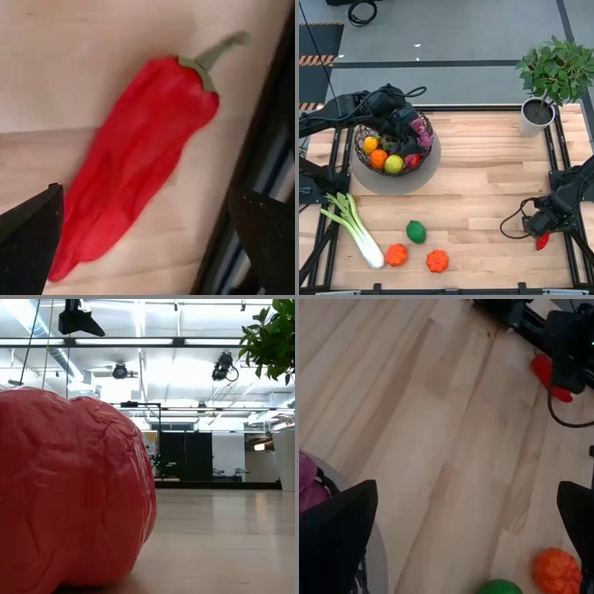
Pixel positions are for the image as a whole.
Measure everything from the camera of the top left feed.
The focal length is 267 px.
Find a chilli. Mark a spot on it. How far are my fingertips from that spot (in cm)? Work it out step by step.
Where the fingertips would meet: at (151, 195), depth ≈ 10.9 cm
Chilli: at (136, 155), depth ≈ 10.9 cm
Ahead = object depth - fingertip depth = 10.9 - 10.9 = 0.0 cm
Right of the fingertips ≈ -0.6 cm
Down from the fingertips ≈ -1.6 cm
Straight-line distance = √(ahead² + right² + down²) = √(0.0² + (-0.6)² + (-1.6)²) = 1.7 cm
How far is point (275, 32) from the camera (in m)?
0.121
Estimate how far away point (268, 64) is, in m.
0.129
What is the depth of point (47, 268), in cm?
8.8
